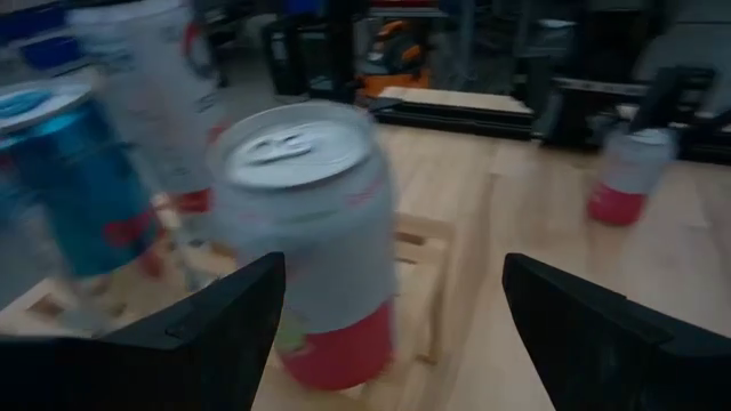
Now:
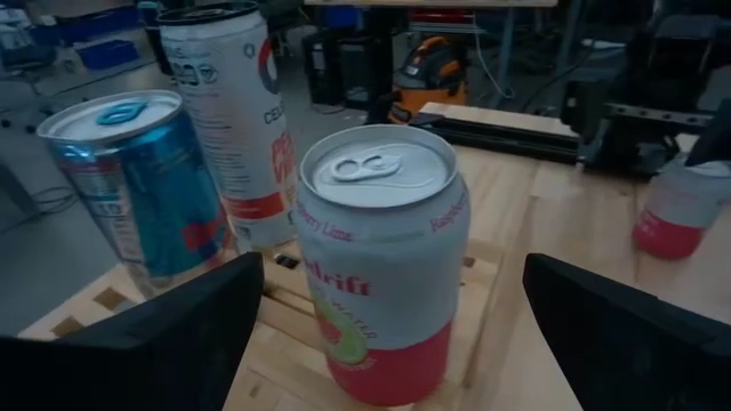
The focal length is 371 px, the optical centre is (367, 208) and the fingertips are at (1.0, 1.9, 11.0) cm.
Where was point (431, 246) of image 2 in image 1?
[348, 222]
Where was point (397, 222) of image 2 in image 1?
[310, 201]
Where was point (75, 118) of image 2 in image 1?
out of view
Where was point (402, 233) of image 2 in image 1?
[315, 211]
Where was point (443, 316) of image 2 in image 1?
[377, 295]
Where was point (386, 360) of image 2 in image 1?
[324, 343]
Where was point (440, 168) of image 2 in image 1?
[357, 143]
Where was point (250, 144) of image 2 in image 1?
[183, 134]
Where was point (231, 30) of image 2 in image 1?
[147, 11]
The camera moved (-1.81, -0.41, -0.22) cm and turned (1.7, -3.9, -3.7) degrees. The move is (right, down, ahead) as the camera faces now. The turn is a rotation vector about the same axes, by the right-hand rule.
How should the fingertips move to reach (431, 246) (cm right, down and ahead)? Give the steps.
Same point in image 1: (348, 222)
Lens distortion: small
Without the rotation = (348, 222) rotated by (-1.7, 3.9, 3.7) degrees = (372, 233)
Shift in x = 372 - 431 = -59 px
Pixels from centre = 372 - 367 = 5 px
Depth = (focal length × move right - pixels from centre × move ahead) / shift = (371 × (-1.81) - 5 × (-0.22)) / (-59) = (-671.51 - (-1.1)) / (-59) = -670.41 / (-59) = 11.4 cm
Right of the camera = (x - centre x) × depth / focal length = (431 - 367) × 11.4 / 371 = 2.0 cm
Down from the camera = (y - centre y) × depth / focal length = (246 - 208) × 11.4 / 371 = 1.2 cm
From the fingertips = (right, down, depth) - fingertips = (2.0, 1.2, 11.4) - (1.0, 1.9, 11.0) = (1.0, -0.7, 0.4) cm
Between the fingers? maybe
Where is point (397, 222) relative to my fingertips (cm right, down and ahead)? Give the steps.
Same point in image 1: (310, 201)
Lens distortion: small
Without the rotation = (310, 201) rotated by (-1.7, 3.9, 3.7) degrees = (336, 209)
Shift in x = 336 - 397 = -61 px
Pixels from centre = 336 - 367 = -31 px
Depth = (focal length × move right - pixels from centre × move ahead) / shift = (371 × (-1.81) - (-31) × (-0.22)) / (-61) = (-671.51 - 6.82) / (-61) = -678.33 / (-61) = 11.1 cm
Right of the camera = (x - centre x) × depth / focal length = (397 - 367) × 11.1 / 371 = 0.9 cm
Down from the camera = (y - centre y) × depth / focal length = (222 - 208) × 11.1 / 371 = 0.4 cm
From the fingertips = (right, down, depth) - fingertips = (0.9, 0.4, 11.1) - (1.0, 1.9, 11.0) = (-0.1, -1.5, 0.1) cm
Between the fingers? maybe
